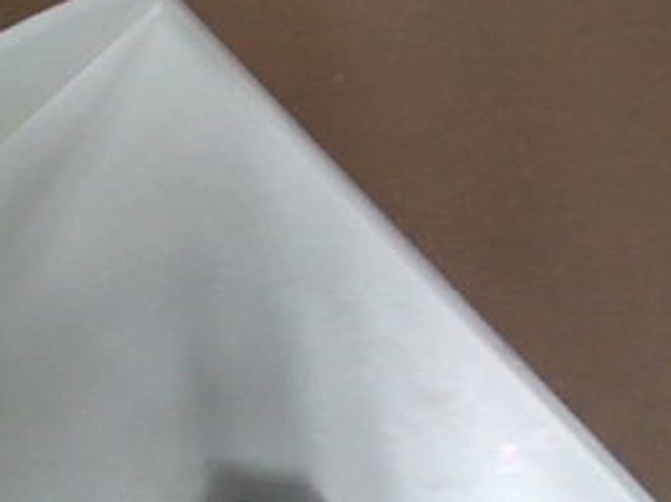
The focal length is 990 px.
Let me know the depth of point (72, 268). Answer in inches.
12.3 inches
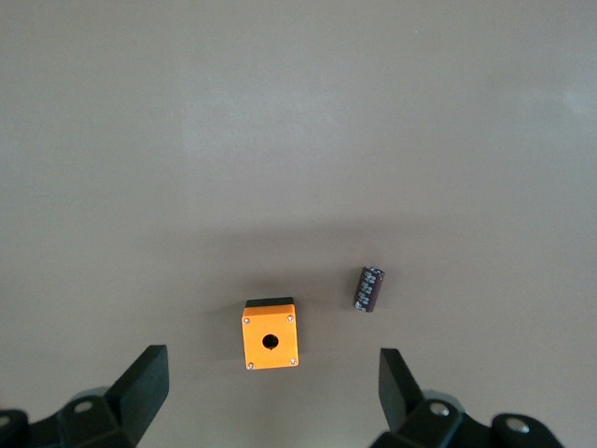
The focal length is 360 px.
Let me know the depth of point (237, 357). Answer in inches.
21.9 inches
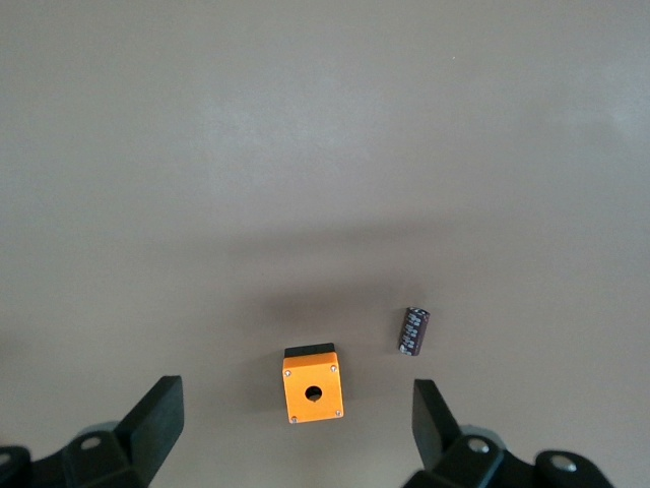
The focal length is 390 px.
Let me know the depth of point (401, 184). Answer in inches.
20.8 inches
